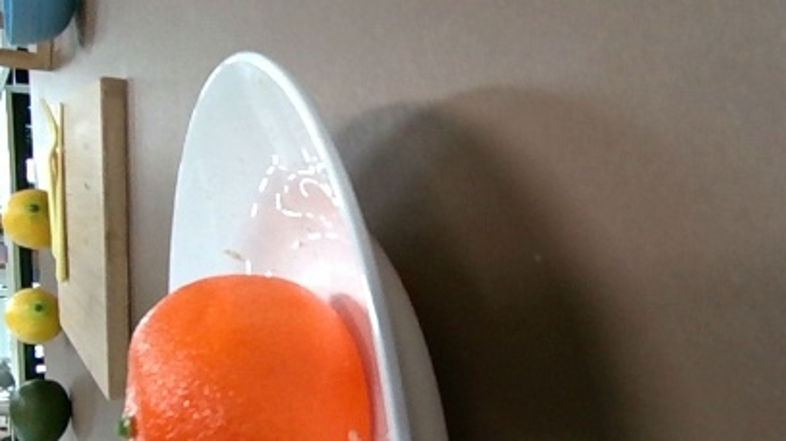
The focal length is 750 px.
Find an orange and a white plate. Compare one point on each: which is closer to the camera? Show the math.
Orange: at (244, 428), depth ≈ 17.0 cm
White plate: at (267, 205), depth ≈ 22.9 cm
Depths: 17.0 < 22.9
Closer to the camera: orange
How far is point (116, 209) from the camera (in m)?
0.538
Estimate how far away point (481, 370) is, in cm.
18.0
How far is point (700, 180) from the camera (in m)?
0.126
